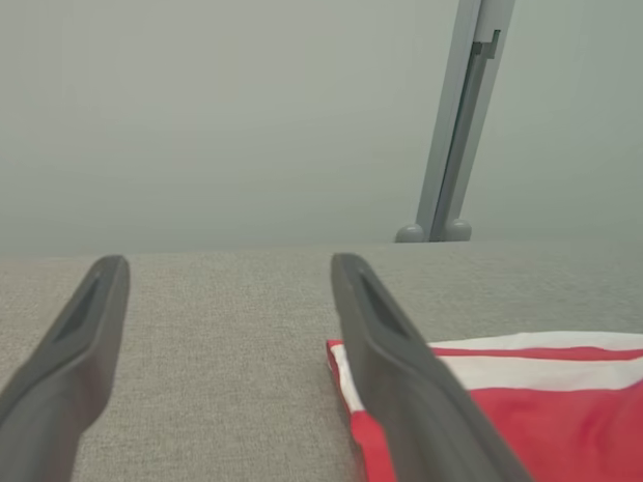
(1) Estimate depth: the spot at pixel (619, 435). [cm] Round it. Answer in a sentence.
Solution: The spot at pixel (619, 435) sits 23 centimetres from the camera.
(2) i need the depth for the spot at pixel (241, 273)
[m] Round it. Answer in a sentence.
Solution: The z-distance from the camera to the spot at pixel (241, 273) is 0.38 metres.
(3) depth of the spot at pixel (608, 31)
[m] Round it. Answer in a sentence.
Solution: The distance between the lens and the spot at pixel (608, 31) is 0.71 metres.
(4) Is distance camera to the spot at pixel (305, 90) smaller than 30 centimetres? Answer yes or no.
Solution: No.
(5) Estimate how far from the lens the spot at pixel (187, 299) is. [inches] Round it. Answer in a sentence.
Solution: Seen from the camera, the spot at pixel (187, 299) lies at a depth of 13 inches.
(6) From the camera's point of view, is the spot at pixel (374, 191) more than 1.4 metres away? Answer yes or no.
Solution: No.
